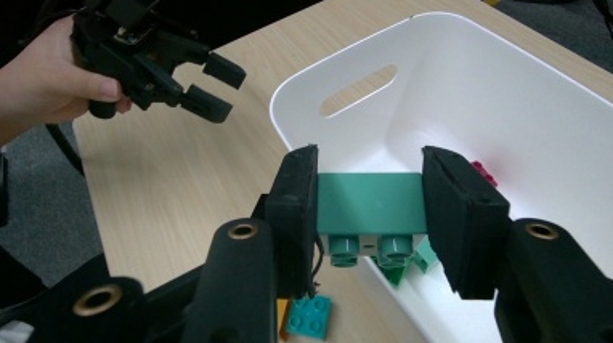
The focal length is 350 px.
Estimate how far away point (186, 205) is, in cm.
37.3
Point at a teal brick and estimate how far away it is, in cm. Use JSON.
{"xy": [312, 314], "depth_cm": 28.0}
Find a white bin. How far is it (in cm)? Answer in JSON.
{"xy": [514, 95], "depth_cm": 27.7}
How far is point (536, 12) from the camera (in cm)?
153.4
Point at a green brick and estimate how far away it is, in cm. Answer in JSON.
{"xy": [368, 209], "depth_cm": 9.7}
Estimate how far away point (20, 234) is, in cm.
108.7
